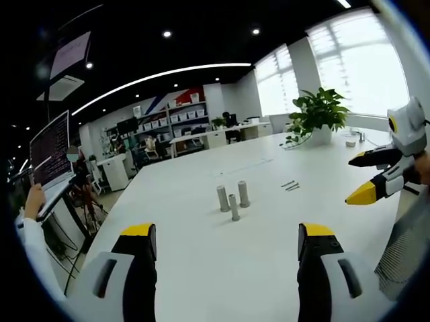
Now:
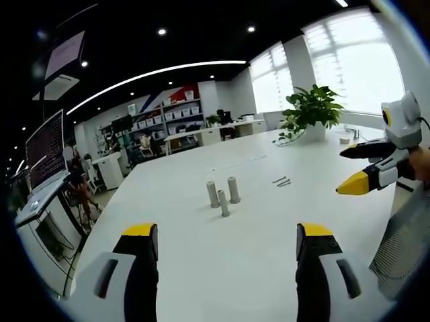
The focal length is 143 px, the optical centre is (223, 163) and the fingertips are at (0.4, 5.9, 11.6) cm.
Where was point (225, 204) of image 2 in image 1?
[235, 208]
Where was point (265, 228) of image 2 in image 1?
[275, 232]
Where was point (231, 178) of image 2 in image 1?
[241, 182]
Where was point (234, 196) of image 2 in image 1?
[244, 200]
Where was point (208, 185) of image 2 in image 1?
[218, 189]
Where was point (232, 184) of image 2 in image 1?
[242, 188]
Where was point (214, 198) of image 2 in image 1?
[224, 202]
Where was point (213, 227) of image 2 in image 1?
[221, 231]
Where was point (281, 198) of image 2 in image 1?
[289, 202]
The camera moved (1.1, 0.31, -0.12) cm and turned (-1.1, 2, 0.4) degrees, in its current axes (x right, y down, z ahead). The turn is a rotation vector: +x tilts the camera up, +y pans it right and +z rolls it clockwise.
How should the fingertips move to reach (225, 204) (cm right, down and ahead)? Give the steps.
In image 1: (235, 208)
Lens distortion: small
With the camera's turn undone = (235, 208) rotated by (1.1, -2, -0.4) degrees = (230, 205)
Disparity in x = 230 - 225 = 5 px, too small to triangulate
Depth ≈ 29.3 cm
Right of the camera ≈ 0.4 cm
Down from the camera ≈ 8.7 cm
From the fingertips = (right, down, depth) - fingertips = (0.4, 8.7, 29.3) - (0.4, 5.9, 11.6) = (0.0, 2.8, 17.7) cm
Between the fingers? no
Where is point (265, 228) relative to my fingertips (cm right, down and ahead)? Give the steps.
In image 1: (275, 232)
Lens distortion: too large to triangulate
Depth ≈ 24.1 cm
Right of the camera ≈ 8.0 cm
Down from the camera ≈ 12.3 cm
From the fingertips = (right, down, depth) - fingertips = (8.0, 12.3, 24.1) - (0.4, 5.9, 11.6) = (7.6, 6.4, 12.5) cm
Between the fingers? no
